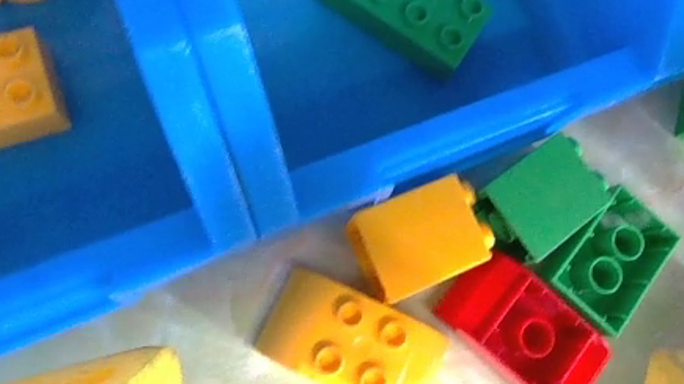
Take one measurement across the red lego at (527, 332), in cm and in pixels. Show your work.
Real size ≈ 3.4 cm
Edge pixels: (496, 368), (560, 295)
Apparent size = sqrt((560 - 496)^2 + (368 - 295)^2) = 97 px
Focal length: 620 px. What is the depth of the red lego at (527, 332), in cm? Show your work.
Depth = focal length * real size / apparent size = 620 * 3.4 / 97 = 21.7 cm
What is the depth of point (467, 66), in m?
0.258
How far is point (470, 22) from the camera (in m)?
0.242
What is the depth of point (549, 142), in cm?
22.6
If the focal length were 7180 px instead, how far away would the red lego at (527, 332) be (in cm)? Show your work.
Depth = focal length * real size / apparent size = 7180 * 3.4 / 97 = 251.7 cm
